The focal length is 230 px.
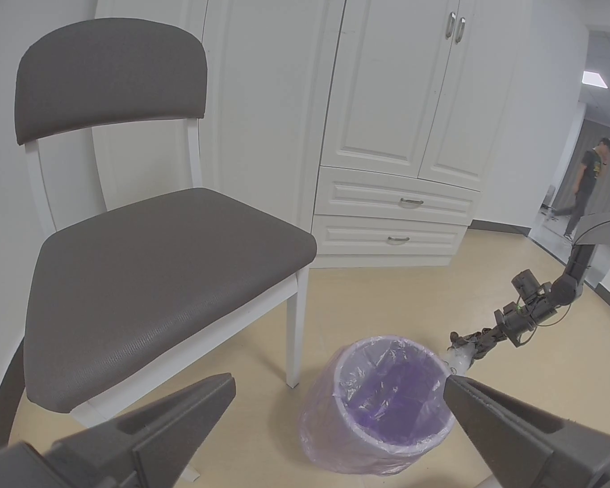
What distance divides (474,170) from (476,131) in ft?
0.584

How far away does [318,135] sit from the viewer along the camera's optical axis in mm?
734

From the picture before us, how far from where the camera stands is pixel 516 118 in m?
1.207

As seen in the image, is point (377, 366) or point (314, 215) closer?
point (377, 366)

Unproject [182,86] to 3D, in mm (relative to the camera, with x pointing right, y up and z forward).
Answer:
(-261, 328, 411)

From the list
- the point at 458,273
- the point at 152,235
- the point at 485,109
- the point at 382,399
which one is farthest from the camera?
the point at 458,273

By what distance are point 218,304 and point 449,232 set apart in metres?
1.117

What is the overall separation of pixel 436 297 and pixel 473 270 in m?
0.465

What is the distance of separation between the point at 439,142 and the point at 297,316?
2.750 ft

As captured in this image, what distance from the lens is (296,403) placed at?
509mm

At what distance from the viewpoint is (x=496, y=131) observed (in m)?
0.754

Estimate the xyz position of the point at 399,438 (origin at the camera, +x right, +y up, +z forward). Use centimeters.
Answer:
(15.2, -33.0, 29.2)

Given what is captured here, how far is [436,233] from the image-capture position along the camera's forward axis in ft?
3.256

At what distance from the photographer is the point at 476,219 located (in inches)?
65.22

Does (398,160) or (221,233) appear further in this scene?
(398,160)

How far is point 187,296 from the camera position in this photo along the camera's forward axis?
0.220 meters

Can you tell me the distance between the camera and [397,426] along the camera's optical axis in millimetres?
338

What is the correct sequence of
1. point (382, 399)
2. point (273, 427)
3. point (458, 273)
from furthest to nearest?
point (458, 273) → point (273, 427) → point (382, 399)

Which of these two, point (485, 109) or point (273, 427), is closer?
point (273, 427)

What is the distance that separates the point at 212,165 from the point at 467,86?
0.977 metres

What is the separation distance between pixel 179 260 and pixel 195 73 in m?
0.418

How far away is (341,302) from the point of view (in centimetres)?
85.3

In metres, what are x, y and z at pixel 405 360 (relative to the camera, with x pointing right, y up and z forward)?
(0.205, -0.242, 0.416)
